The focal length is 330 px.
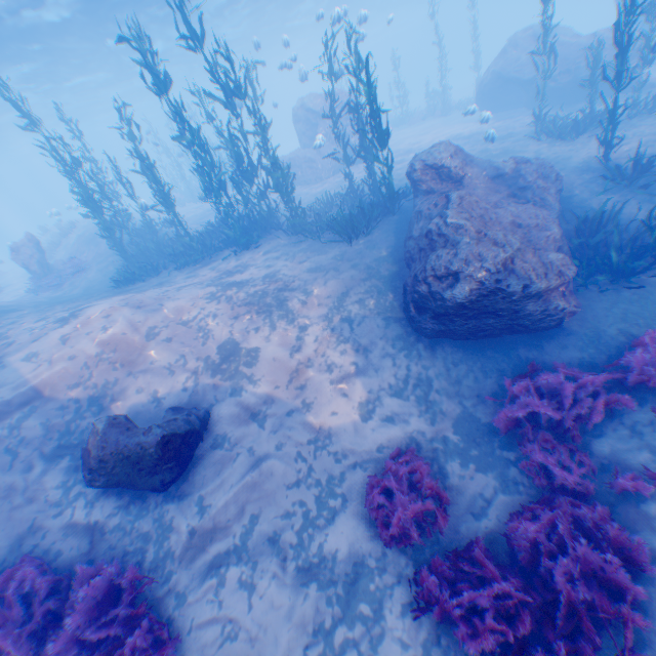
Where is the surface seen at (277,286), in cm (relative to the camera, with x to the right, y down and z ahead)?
(-145, -119, 940)

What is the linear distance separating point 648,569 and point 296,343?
21.6ft

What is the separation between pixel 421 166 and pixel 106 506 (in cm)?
1112

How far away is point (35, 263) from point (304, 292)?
17895 mm

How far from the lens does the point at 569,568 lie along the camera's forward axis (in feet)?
13.9

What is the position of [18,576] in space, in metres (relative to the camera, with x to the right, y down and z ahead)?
(-4.85, 3.90, 5.15)

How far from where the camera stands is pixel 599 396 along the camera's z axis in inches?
221

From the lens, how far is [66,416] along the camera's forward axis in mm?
7137

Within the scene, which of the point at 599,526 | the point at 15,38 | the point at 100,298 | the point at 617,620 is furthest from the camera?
the point at 15,38

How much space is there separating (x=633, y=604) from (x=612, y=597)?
23 centimetres

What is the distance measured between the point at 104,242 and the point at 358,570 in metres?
21.1

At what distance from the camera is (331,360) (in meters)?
7.46

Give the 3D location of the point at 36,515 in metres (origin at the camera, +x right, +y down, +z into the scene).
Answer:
(-5.40, 3.46, 6.07)

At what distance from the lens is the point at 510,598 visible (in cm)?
432

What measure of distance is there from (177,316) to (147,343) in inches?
40.6

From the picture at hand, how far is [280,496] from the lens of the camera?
5.87 meters

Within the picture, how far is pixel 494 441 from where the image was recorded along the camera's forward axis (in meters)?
6.11

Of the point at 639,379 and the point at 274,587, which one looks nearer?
the point at 274,587

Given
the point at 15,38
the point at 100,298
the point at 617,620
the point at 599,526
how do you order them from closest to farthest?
the point at 617,620 → the point at 599,526 → the point at 100,298 → the point at 15,38

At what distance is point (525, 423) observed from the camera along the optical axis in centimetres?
574

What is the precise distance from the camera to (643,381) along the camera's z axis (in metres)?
5.48

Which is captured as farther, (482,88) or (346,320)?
(482,88)

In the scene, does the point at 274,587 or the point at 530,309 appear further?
the point at 530,309
